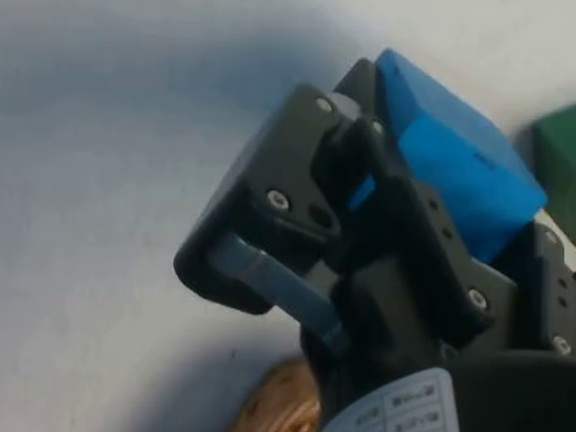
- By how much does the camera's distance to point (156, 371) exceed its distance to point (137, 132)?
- 80 millimeters
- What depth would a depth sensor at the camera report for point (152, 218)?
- 315 millimeters
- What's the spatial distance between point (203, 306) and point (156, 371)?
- 44 millimeters
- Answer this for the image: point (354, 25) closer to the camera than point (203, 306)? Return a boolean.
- true
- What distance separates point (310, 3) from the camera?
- 278 millimeters
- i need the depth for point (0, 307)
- 322 millimeters
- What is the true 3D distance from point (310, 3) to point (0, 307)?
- 169 millimeters
